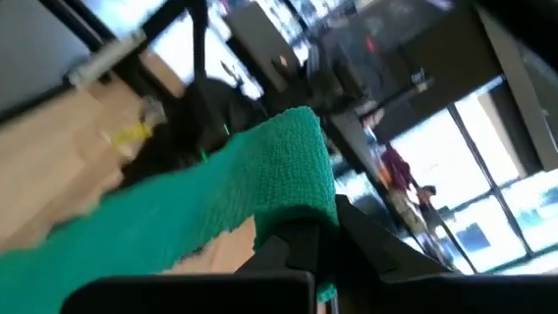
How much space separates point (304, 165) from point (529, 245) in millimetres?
5131

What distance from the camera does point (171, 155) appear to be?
1.049 ft

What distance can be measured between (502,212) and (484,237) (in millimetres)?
422

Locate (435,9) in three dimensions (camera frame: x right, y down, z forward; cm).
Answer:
(50.7, -47.8, 99.0)

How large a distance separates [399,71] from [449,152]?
2662mm

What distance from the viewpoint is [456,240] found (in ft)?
13.29

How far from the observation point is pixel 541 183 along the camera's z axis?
3550 millimetres

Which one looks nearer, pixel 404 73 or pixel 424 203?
pixel 404 73

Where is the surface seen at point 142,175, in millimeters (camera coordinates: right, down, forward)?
(-123, 16, 294)

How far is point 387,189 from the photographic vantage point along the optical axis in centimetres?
235.8

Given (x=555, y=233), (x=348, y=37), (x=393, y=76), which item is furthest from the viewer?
(x=555, y=233)

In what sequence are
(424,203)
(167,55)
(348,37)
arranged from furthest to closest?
(424,203), (348,37), (167,55)

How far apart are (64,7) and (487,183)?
424.7cm

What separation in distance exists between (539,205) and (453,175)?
1.15 m

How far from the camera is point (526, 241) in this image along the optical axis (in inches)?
153.79

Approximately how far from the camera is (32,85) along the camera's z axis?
1.556 feet

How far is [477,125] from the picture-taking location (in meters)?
3.38

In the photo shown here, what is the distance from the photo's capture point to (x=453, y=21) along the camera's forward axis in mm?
2922

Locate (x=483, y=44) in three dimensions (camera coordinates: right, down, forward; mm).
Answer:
(2002, -1100, 2972)

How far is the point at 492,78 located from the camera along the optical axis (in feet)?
10.14

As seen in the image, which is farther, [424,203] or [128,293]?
[424,203]

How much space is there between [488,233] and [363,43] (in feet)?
12.99
